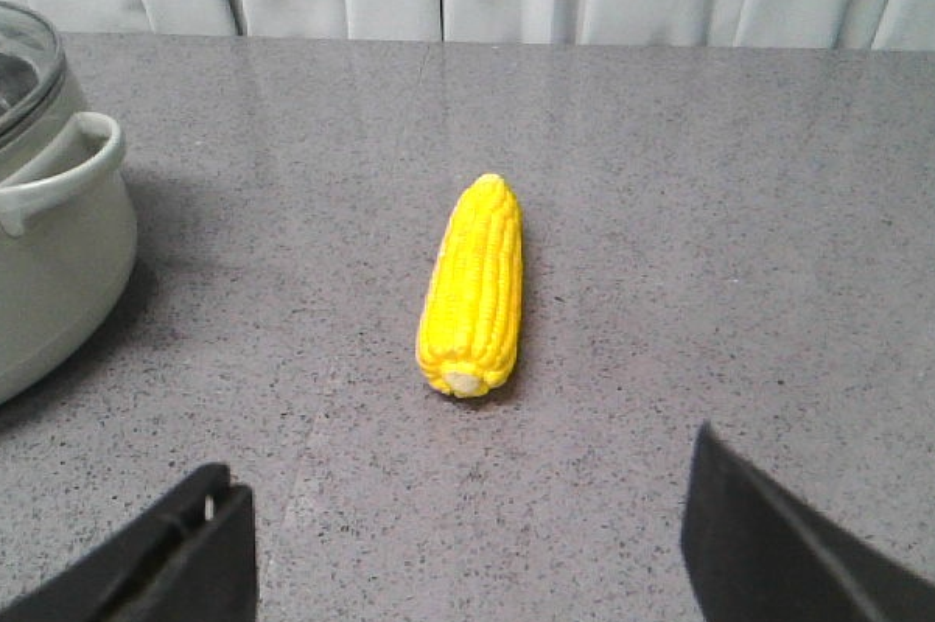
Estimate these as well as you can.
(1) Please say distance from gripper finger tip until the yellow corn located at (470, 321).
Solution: 10.2 in
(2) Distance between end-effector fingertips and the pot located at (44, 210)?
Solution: 11.6 in
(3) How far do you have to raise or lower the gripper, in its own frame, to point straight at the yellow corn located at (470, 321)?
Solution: 2.7 in down
